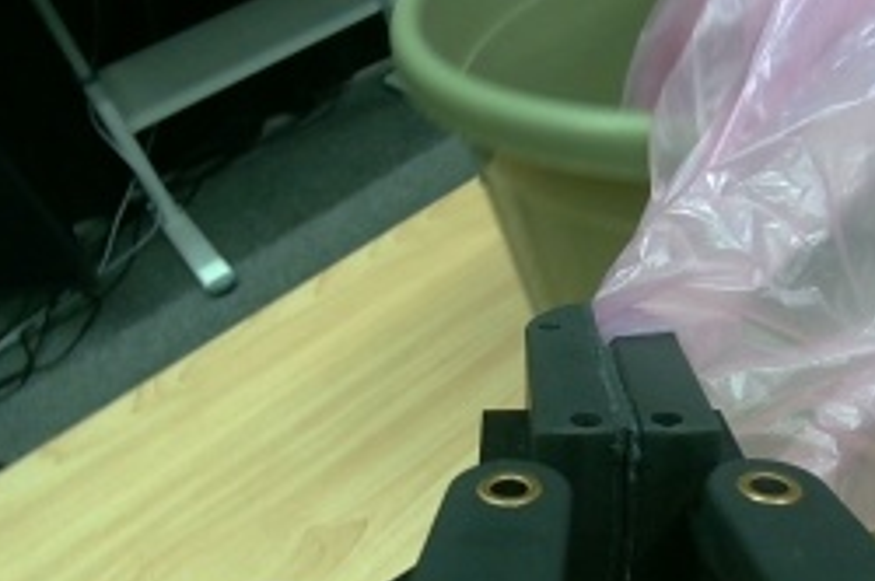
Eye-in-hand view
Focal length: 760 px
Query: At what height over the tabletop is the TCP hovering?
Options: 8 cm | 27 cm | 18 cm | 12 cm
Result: 18 cm
